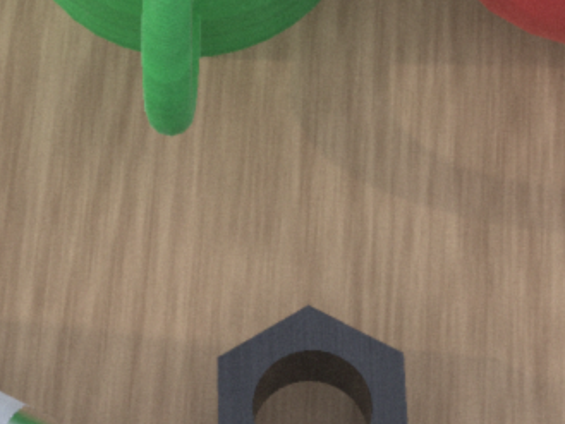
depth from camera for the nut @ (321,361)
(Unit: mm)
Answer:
449 mm.
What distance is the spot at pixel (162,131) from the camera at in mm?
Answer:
444 mm.
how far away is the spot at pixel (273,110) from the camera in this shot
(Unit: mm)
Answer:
487 mm.
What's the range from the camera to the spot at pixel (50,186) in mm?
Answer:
479 mm.
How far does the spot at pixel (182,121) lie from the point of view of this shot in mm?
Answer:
439 mm.
